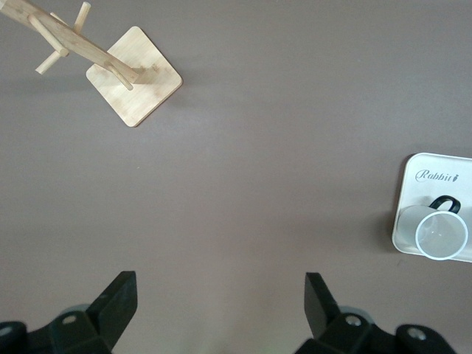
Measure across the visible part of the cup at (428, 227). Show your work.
True size ≈ 10.8 cm
Edges: (422, 205), (438, 259)
Size in pixels = sqrt((438 - 422)^2 + (259 - 205)^2) = 56 px
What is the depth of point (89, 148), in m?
0.66
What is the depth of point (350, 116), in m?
0.61
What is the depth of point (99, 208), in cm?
67.3
